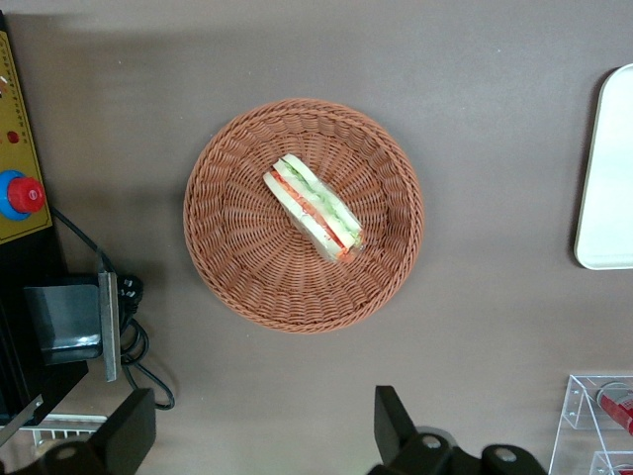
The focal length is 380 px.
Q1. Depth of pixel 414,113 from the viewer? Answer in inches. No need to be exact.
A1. It's 19 inches away.

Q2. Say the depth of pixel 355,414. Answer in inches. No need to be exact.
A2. I'd estimate 24 inches.

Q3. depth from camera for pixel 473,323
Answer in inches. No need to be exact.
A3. Roughly 22 inches.

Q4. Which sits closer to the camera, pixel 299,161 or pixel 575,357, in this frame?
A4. Going with pixel 299,161.

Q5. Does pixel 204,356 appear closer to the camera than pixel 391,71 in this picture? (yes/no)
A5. No.

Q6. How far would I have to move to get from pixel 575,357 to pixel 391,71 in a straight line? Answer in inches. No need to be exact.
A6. Roughly 20 inches.

